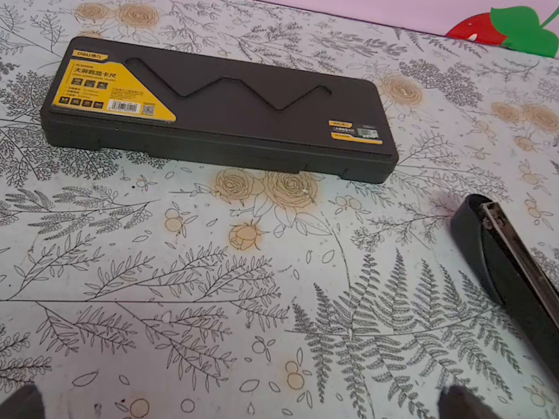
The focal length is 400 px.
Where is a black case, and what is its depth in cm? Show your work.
Position in the image: (259, 117)
Edge pixels: (49, 88), (389, 128)
Span in the image = √((389 - 49)² + (128 - 88)²) = 342 px
Actual span ≈ 24.4 cm
Distance = focal length × actual span / span in the image = 400 × 24.4 / 342 = 28.5 cm
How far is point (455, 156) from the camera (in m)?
0.342
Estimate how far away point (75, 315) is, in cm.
21.2
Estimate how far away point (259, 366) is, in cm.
21.2
